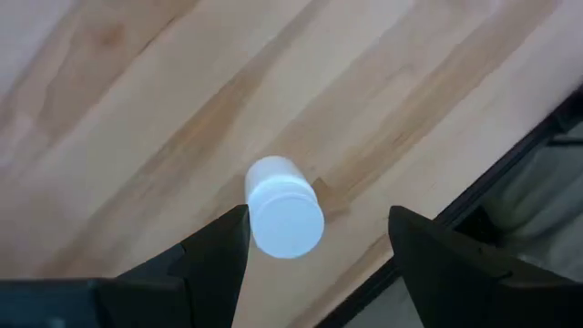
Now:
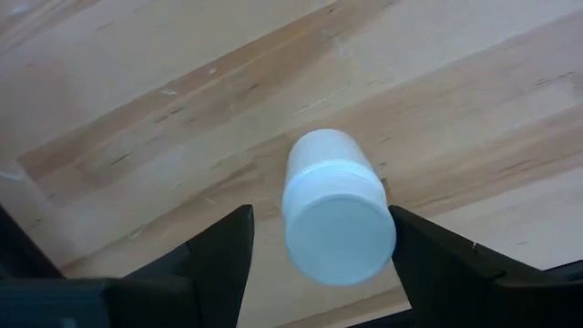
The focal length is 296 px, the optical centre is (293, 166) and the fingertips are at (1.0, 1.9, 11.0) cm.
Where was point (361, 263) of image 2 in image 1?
[304, 240]
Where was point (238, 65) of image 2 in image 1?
[182, 141]
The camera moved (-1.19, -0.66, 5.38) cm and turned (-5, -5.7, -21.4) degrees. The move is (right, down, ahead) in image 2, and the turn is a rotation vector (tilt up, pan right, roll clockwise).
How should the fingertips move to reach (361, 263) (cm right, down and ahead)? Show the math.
Match in image 1: (304, 240)
Lens distortion: small
Without the rotation = (304, 240) rotated by (5, 5.7, 21.4) degrees = (310, 218)
Disparity in x = 310 − 361 = -51 px
Pixels from centre = 310 − 293 = 17 px
Depth = (focal length × move right − pixels from centre × move ahead) ÷ disparity = (296 × (-1.19) − 17 × 5.38) ÷ (-51) = (-352.24 − 91.46) ÷ (-51) = -443.7 ÷ (-51) = 8.7 cm
Right of the camera = (x − centre x) × depth ÷ focal length = (361 − 293) × 8.7 ÷ 296 = 2.0 cm
Down from the camera = (y − centre y) × depth ÷ focal length = (263 − 166) × 8.7 ÷ 296 = 2.9 cm
Offset = (right, down, depth) − fingertips = (2.0, 2.9, 8.7) − (1.0, 1.9, 11.0) = (1.0, 1.0, -2.3) cm
If I closed now, would that point be between the fingertips? yes
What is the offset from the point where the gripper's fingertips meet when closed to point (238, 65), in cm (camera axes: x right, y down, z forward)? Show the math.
Match in image 1: (182, 141)
Lens distortion: small
Without the rotation = (182, 141) rotated by (5, 5.7, 21.4) degrees = (233, 83)
Disparity in y = 83 − 65 = 18 px
Pixels from centre = 83 − 166 = -83 px
Depth = (focal length × move down − pixels from centre × move ahead) ÷ disparity = (296 × (-0.66) − (-83) × 5.38) ÷ 18 = (-195.36 − (-446.54)) ÷ 18 = 251.18 ÷ 18 = 14.0 cm
Right of the camera = (x − centre x) × depth ÷ focal length = (238 − 293) × 14.0 ÷ 296 = -2.6 cm
Down from the camera = (y − centre y) × depth ÷ focal length = (65 − 166) × 14.0 ÷ 296 = -4.8 cm
Offset = (right, down, depth) − fingertips = (-2.6, -4.8, 14.0) − (1.0, 1.9, 11.0) = (-3.6, -6.7, 3.0) cm
If I closed now, would that point be between the fingertips? no
